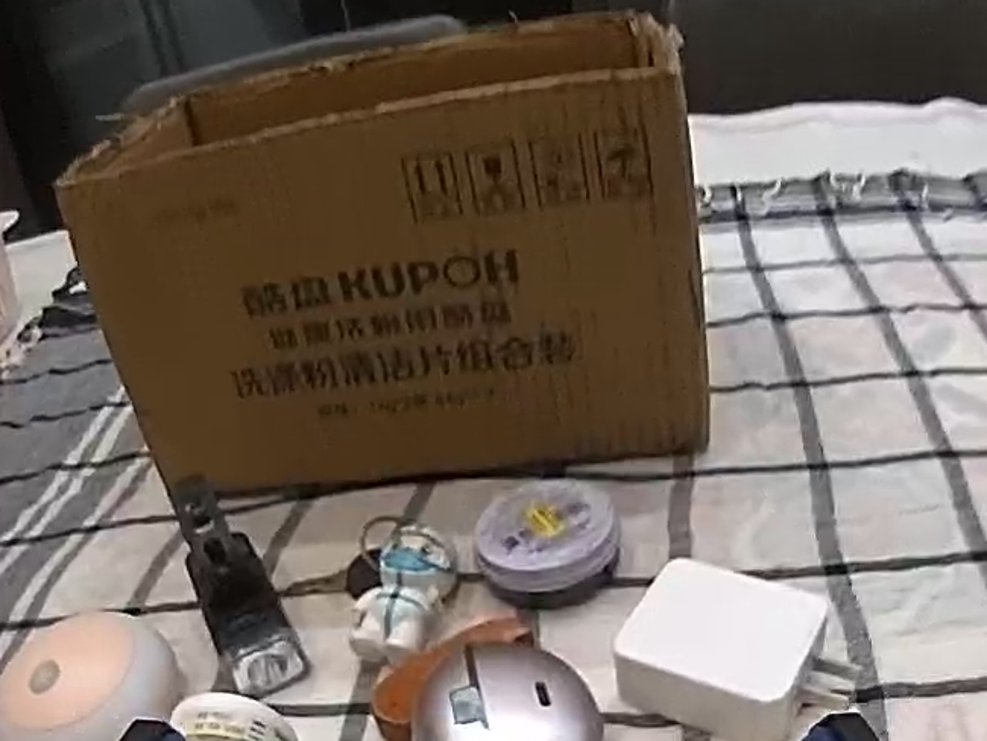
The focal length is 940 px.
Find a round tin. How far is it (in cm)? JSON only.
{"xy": [548, 545], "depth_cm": 30.8}
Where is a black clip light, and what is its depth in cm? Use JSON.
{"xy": [245, 599], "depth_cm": 30.9}
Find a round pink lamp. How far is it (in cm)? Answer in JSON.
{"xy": [78, 690], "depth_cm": 27.2}
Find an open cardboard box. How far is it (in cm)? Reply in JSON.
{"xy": [397, 287], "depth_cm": 32.4}
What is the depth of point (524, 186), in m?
0.297
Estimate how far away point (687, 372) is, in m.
0.337
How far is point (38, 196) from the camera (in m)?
1.785
